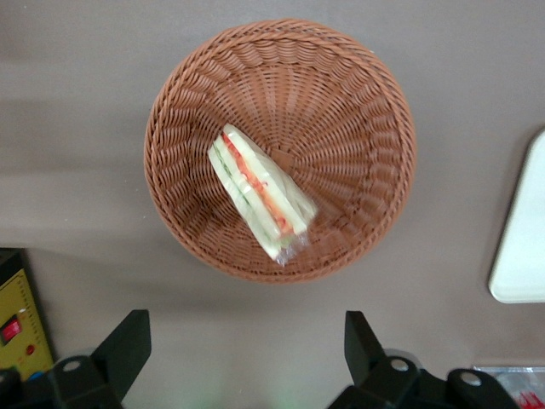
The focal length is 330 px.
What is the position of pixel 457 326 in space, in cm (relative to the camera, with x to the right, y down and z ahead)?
(29.3, 18.9, 52.5)

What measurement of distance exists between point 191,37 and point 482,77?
1.084 ft

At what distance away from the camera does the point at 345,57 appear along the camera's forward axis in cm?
31.2

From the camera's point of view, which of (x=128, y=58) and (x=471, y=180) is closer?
(x=128, y=58)

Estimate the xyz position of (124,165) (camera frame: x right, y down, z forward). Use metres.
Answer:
(-0.186, -0.053, 0.407)

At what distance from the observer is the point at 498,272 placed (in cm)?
47.7

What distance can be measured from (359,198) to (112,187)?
1.025 feet

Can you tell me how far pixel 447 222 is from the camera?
450 millimetres

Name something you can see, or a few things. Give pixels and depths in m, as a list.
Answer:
- basket [281, 150]: 0.388 m

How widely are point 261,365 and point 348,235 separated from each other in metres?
0.289

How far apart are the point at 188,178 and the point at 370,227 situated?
228 millimetres

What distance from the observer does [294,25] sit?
0.300 metres

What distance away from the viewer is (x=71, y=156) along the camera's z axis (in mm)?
401

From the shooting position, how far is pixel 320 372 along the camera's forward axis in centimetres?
55.9

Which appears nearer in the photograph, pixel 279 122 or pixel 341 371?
pixel 279 122

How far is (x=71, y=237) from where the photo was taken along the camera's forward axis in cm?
44.5

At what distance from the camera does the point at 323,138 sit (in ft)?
1.258

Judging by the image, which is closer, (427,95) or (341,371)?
(427,95)
